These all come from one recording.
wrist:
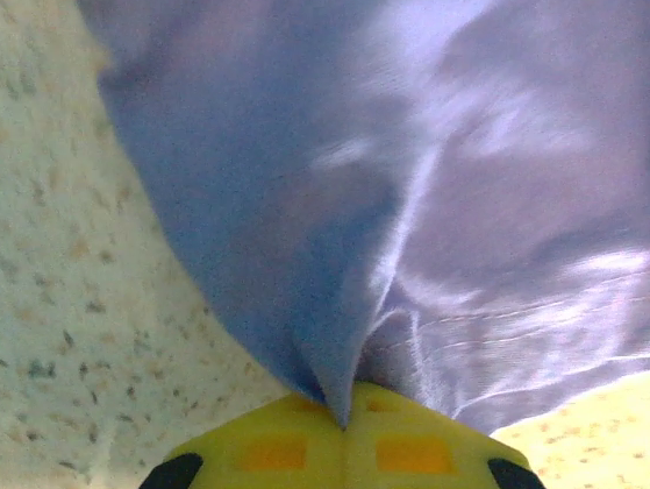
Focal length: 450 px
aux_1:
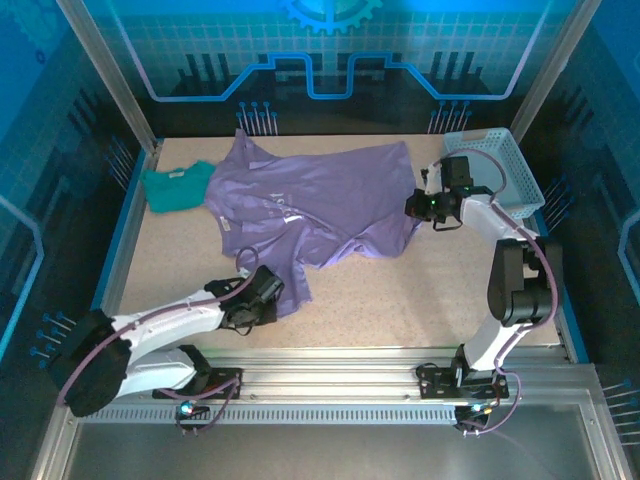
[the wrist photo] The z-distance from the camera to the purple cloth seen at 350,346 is 3.6 inches.
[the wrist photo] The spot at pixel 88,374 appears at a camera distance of 3.8 inches.
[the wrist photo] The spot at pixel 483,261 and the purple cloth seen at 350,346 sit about 1.4 inches from each other.
